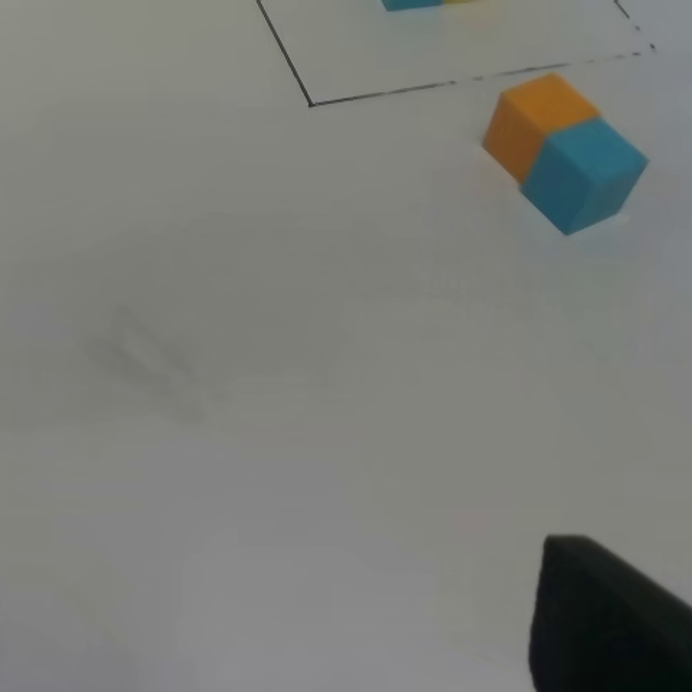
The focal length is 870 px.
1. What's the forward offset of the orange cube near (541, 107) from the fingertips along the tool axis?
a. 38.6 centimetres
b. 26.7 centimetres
a
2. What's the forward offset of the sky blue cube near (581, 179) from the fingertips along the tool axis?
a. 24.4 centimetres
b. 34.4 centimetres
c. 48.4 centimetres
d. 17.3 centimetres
b
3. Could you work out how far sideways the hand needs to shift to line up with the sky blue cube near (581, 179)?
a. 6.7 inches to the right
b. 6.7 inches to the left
a
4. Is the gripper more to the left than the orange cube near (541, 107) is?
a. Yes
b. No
a
